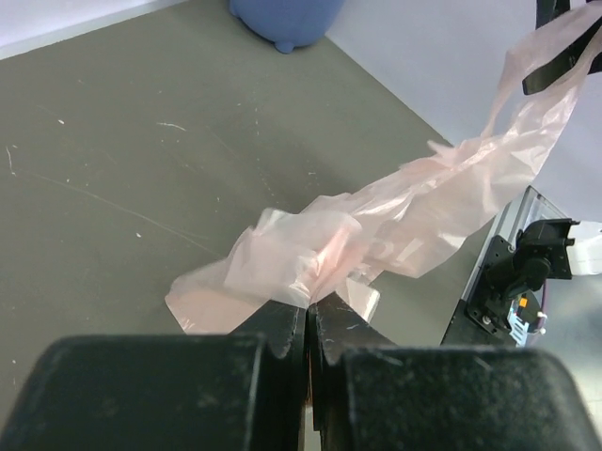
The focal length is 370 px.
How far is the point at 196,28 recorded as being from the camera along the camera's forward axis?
644 mm

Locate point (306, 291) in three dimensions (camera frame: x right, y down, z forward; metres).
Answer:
(0.000, 0.020, 0.111)

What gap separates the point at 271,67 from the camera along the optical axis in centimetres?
67.0

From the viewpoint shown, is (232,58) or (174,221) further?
(232,58)

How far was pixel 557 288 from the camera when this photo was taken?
0.687 metres

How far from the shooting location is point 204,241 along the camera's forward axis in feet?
1.534

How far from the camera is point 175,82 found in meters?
0.571

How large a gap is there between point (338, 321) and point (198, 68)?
0.616 m

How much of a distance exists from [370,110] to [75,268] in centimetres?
56.8

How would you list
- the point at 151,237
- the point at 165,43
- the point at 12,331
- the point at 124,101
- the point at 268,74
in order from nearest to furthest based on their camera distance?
the point at 12,331 → the point at 151,237 → the point at 124,101 → the point at 165,43 → the point at 268,74

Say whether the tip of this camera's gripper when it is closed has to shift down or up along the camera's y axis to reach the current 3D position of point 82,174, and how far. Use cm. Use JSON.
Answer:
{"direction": "up", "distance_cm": 8.3}

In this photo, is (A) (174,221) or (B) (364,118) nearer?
(A) (174,221)

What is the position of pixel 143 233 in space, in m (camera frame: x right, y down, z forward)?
(-0.197, 0.009, 0.443)

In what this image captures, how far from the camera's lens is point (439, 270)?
1.961 feet

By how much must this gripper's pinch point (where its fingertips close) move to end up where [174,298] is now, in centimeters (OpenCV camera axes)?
(-15.1, 6.3, 26.9)

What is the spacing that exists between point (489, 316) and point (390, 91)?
48.9cm

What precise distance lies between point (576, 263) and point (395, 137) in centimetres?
36.8

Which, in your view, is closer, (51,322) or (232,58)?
(51,322)

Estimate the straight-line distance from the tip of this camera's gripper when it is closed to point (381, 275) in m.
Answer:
0.420

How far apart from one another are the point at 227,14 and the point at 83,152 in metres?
0.410

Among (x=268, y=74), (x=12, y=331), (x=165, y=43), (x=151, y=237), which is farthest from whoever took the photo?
(x=268, y=74)

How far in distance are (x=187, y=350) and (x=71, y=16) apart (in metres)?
0.696

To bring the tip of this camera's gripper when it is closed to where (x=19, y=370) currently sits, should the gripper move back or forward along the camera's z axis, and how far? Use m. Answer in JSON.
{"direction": "forward", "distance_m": 0.191}

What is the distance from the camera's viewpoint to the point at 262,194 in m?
0.535

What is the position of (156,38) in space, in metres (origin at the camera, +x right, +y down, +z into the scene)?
(-0.246, -0.310, 0.600)

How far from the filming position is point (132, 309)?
1.312 ft

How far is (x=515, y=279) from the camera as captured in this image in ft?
1.843
